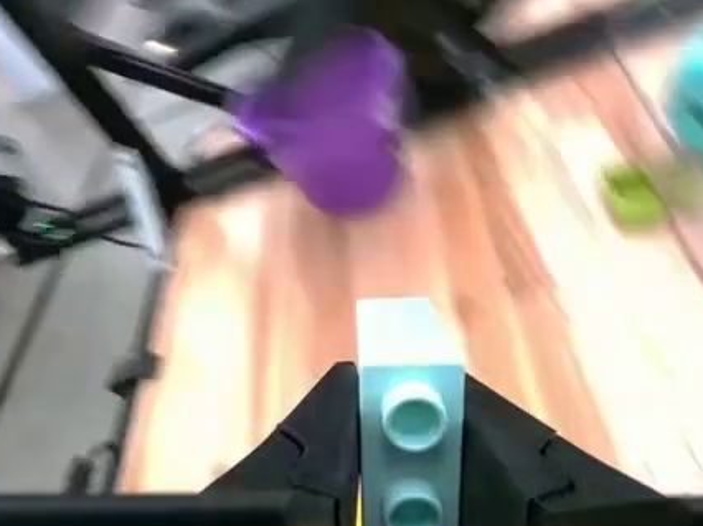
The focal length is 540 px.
<question>How long is the small green brick at 634,192? Use a full sentence.</question>
<answer>The longest measurement of the small green brick at 634,192 is around 60 mm.</answer>
<question>distance from camera to the pale blue brick at 403,429? Use a full sentence.</question>
<answer>The pale blue brick at 403,429 appears at a camera distance of 81 mm.</answer>
<question>Give an estimate of the distance between the pale blue brick at 403,429 and the small green brick at 634,192. Use a full sentence.</question>
<answer>In the real scene, the pale blue brick at 403,429 and the small green brick at 634,192 are separated by 422 mm, point to point.</answer>
